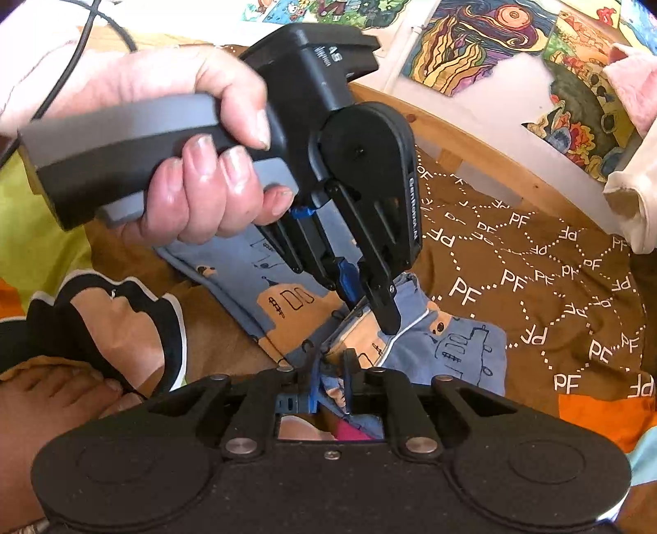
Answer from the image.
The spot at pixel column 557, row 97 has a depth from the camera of 0.428 metres.
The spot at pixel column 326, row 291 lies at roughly 0.236 metres from the camera.
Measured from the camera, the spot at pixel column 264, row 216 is 0.141 metres away.
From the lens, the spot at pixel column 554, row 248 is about 0.403 metres away.
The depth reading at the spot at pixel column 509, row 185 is 0.502 metres.
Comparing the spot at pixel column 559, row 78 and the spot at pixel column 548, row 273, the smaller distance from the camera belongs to the spot at pixel column 548, row 273.
